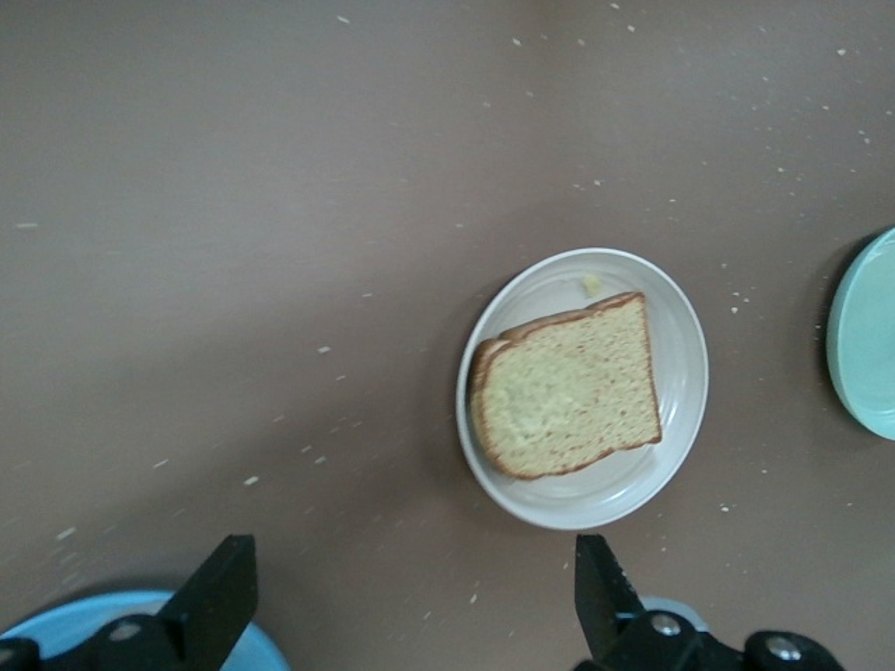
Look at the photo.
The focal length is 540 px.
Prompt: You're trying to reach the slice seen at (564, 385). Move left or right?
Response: right

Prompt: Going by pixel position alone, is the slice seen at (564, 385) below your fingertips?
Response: no

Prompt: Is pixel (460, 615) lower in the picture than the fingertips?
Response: yes

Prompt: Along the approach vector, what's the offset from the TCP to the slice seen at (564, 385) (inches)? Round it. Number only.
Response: 8

